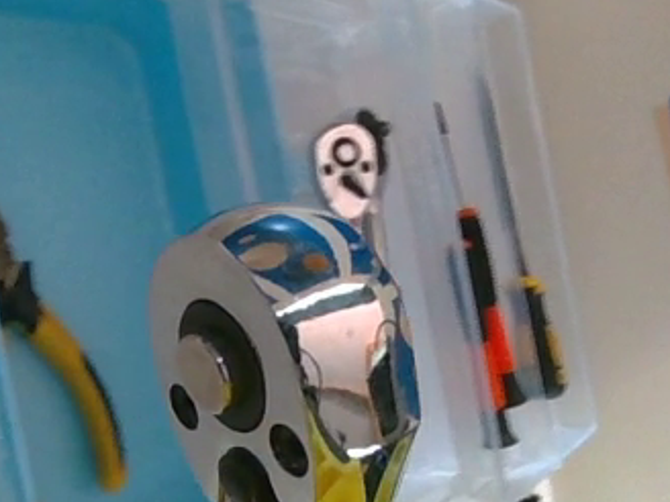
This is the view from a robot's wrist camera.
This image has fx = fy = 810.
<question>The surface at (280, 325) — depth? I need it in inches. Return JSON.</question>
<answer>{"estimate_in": 3.0}</answer>
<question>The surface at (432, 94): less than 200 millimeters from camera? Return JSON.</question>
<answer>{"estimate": false}</answer>
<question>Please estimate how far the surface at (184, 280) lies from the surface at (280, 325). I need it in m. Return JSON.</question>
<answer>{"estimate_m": 0.017}</answer>
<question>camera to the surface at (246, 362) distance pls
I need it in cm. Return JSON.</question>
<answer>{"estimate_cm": 8.2}</answer>
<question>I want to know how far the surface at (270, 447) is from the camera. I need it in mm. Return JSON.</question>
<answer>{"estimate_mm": 81}</answer>
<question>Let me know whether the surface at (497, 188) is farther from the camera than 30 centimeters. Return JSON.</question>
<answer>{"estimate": true}</answer>
